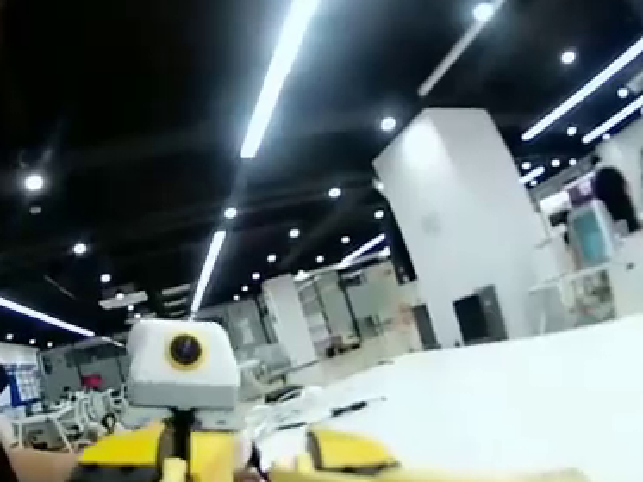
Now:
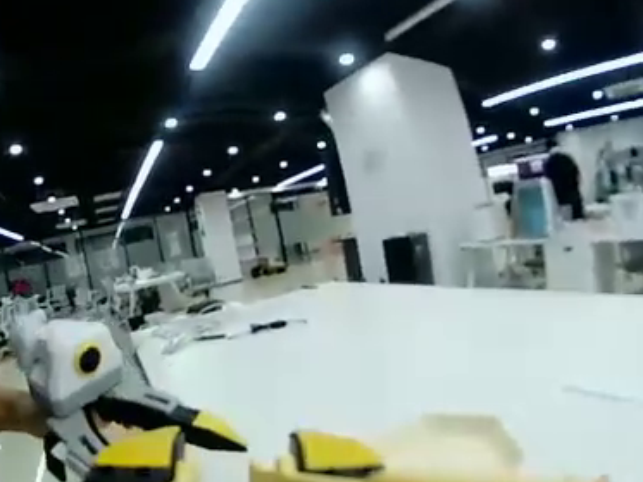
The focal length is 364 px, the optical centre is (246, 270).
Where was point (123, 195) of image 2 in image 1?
[191, 287]
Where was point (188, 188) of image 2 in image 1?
[255, 275]
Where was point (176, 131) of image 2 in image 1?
[237, 220]
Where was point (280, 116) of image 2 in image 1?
[334, 192]
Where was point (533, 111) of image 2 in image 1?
[570, 130]
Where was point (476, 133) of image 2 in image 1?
[523, 169]
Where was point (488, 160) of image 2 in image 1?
[539, 194]
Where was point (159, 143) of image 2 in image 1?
[221, 234]
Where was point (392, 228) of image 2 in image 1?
[459, 288]
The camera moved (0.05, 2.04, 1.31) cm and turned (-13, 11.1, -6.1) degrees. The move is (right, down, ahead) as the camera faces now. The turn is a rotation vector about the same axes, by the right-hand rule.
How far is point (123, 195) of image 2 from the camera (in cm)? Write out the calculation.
Same point in image 1: (191, 287)
Lens distortion: too large to triangulate
Depth by eye ≈ 514.5 cm
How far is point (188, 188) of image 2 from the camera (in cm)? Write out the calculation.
Same point in image 1: (255, 275)
Lens distortion: small
Corrected for the turn = (255, 275) rotated by (13, -11.1, 6.1) degrees = (187, 188)
Parallax in x = 187 − 188 = -1 px, too small to triangulate
Depth by eye ≈ 519.0 cm
